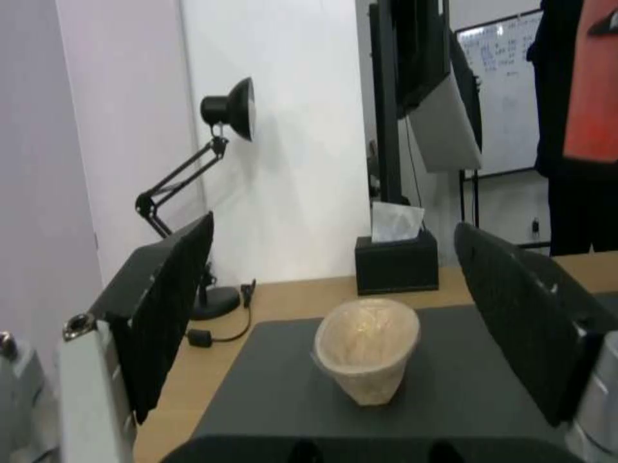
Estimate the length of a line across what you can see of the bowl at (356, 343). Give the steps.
Actual size ≈ 14.4 cm
Edge pixels: (318, 328), (406, 364)
Size in pixels = √((406 − 318)² + (364 − 328)²) = 95 px
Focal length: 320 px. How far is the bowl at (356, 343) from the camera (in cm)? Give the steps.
Distance = focal length × actual size / size in pixels = 320 × 14.4 / 95 = 48.5 cm
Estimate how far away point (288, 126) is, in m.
0.96
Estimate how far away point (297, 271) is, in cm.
100.1
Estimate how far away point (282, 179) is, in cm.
97.8
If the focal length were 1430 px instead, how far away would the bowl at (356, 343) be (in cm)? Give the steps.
Distance = focal length × actual size / size in pixels = 1430 × 14.4 / 95 = 216.8 cm
